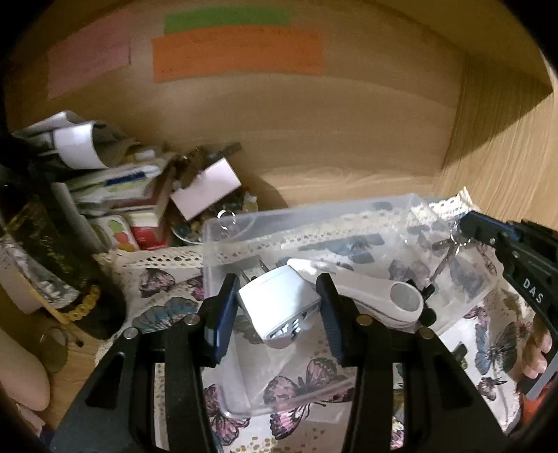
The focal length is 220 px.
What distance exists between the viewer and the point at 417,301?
16.2 cm

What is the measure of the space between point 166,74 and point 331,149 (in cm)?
24.8

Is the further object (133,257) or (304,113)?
(304,113)

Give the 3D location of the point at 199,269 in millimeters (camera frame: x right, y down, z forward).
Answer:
(-85, 47, 215)

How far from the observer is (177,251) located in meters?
0.21

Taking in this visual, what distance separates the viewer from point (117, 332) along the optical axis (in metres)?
0.15

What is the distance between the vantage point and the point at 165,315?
175 millimetres

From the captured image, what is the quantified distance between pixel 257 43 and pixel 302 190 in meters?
0.23

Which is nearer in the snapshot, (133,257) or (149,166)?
(149,166)

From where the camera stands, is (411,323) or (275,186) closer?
(411,323)

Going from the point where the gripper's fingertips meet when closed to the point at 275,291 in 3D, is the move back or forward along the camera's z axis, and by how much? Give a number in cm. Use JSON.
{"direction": "back", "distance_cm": 3.0}

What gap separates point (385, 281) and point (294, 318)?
0.13 m

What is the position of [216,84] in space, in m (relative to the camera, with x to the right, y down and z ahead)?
(-0.073, -0.165, 0.204)

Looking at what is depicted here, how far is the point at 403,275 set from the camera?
9.12 inches

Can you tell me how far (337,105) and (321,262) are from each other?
0.690 feet

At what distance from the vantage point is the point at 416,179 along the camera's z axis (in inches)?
14.70

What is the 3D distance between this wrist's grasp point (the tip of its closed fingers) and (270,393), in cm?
10.2

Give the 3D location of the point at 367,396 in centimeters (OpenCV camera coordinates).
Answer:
(2.3, 4.5, 4.0)

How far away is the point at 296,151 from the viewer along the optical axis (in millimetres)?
287

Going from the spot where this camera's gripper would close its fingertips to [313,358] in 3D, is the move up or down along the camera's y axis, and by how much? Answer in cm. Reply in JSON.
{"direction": "down", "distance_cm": 8.2}

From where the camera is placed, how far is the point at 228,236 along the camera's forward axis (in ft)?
0.69

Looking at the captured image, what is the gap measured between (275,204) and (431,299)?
261mm

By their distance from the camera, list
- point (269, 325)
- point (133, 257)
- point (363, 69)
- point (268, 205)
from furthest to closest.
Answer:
point (268, 205) > point (363, 69) > point (133, 257) > point (269, 325)

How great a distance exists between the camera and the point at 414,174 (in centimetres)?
36.3

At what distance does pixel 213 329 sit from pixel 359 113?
1.030ft

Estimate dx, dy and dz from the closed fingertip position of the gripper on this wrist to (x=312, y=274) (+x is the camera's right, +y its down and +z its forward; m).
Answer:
(0.034, 0.015, 0.081)

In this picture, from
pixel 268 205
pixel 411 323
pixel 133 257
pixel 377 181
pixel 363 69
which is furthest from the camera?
pixel 377 181
